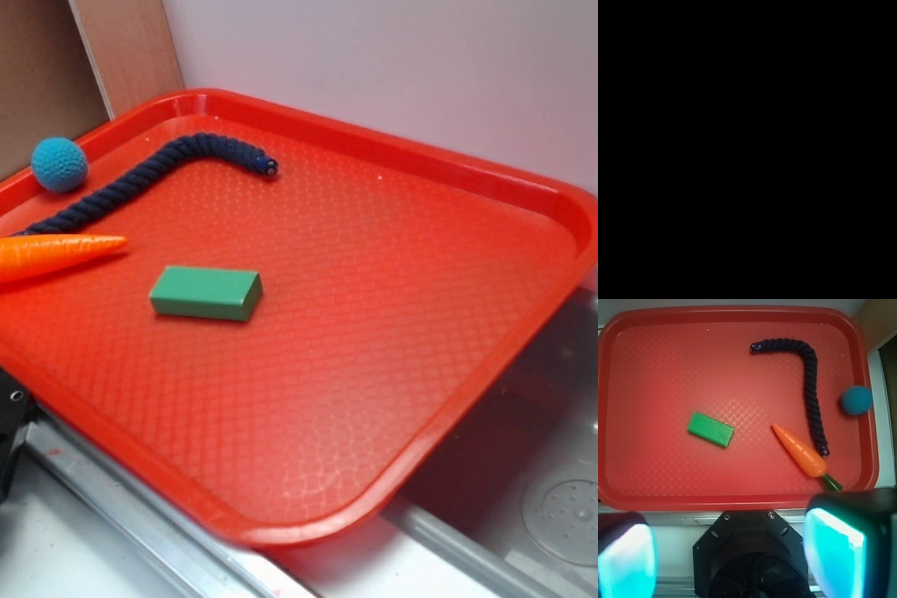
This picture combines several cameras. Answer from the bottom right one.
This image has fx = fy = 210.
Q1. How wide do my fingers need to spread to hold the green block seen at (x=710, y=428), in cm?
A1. 3.0 cm

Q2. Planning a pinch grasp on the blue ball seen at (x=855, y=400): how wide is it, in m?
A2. 0.042 m

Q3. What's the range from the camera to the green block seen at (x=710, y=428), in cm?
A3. 28.6 cm

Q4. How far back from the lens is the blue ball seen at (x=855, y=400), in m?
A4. 0.280 m

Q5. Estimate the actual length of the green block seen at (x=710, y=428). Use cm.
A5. 6.1 cm

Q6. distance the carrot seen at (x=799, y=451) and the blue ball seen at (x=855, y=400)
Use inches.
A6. 4.2 in

